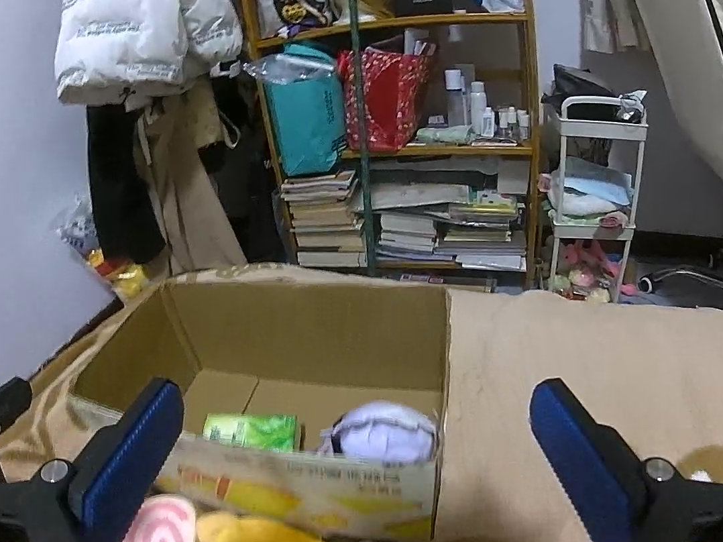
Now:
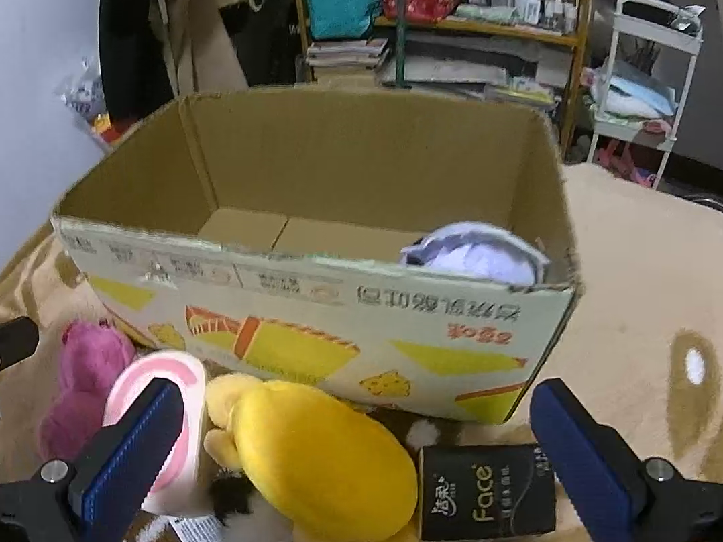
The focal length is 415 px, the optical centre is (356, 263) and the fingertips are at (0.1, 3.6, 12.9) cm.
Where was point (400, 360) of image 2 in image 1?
[334, 505]
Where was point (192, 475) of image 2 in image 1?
out of view
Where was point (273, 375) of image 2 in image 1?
[247, 511]
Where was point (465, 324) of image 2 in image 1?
[366, 485]
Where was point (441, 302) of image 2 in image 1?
[343, 472]
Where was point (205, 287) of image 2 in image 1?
[189, 456]
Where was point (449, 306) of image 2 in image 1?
[349, 475]
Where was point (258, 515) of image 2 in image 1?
out of view
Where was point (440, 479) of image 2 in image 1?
out of view
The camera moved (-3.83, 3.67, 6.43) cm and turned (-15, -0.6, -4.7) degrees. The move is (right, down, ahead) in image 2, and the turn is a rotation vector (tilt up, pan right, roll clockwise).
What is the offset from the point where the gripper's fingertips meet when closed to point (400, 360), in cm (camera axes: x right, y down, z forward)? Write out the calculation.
In image 1: (334, 505)
Lens distortion: too large to triangulate
Estimated depth ≈ 16.9 cm
Right of the camera ≈ 1.8 cm
Down from the camera ≈ 4.1 cm
From the fingertips = (right, down, depth) - fingertips = (1.8, 4.1, 16.9) - (0.1, 3.6, 12.9) = (1.7, 0.5, 4.0) cm
Between the fingers? no
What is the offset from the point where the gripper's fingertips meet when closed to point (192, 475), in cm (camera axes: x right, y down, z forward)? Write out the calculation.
In image 1: out of view, so can't triangulate
Estimated depth ≈ 14.7 cm
Right of the camera ≈ -6.8 cm
Down from the camera ≈ 8.9 cm
From the fingertips = (right, down, depth) - fingertips = (-6.8, 8.9, 14.7) - (0.1, 3.6, 12.9) = (-6.9, 5.3, 1.8) cm
Between the fingers? no
